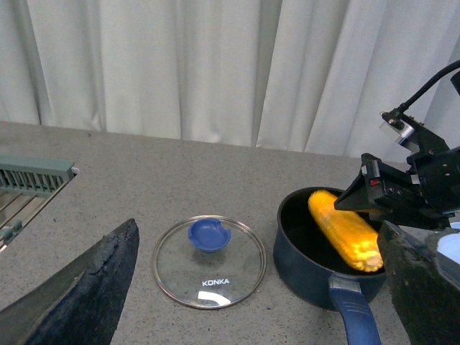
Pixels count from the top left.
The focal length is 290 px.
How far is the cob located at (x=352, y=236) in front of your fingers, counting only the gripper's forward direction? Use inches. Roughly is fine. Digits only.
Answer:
7
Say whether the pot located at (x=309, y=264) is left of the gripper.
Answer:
Nope
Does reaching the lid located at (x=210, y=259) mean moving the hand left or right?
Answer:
left
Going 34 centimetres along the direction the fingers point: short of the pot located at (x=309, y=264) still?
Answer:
Nope
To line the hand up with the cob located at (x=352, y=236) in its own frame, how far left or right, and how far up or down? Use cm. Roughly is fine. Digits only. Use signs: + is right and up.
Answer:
(+13, -16)
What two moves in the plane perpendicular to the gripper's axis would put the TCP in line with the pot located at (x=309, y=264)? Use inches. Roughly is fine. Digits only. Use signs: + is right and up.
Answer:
(+3, -7)
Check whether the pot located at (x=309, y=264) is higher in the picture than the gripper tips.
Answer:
Nope
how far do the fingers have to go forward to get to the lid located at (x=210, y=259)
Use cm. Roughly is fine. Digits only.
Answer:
23
